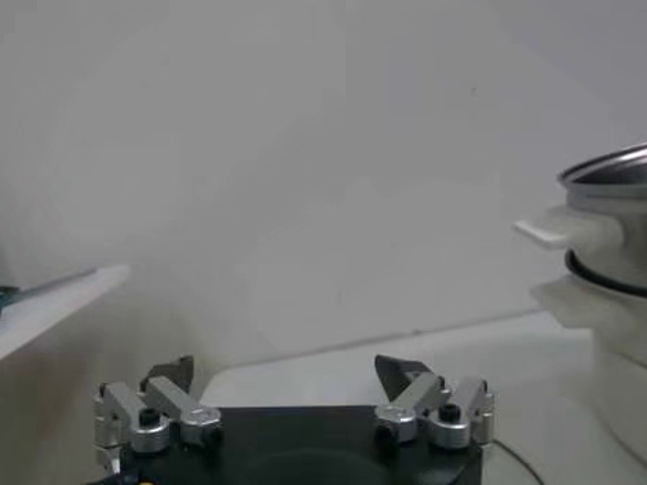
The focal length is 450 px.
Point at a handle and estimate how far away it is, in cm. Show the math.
Pixel: (565, 228)
Edge pixels: (517, 222), (623, 236)
Size in the image = √((623 - 517)² + (236 - 222)²) = 107 px
Actual size ≈ 7.5 cm
Distance = focal length × actual size / size in the image = 450 × 7.5 / 107 = 31.5 cm
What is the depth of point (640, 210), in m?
0.277
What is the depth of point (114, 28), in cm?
66.5
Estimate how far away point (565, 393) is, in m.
0.446
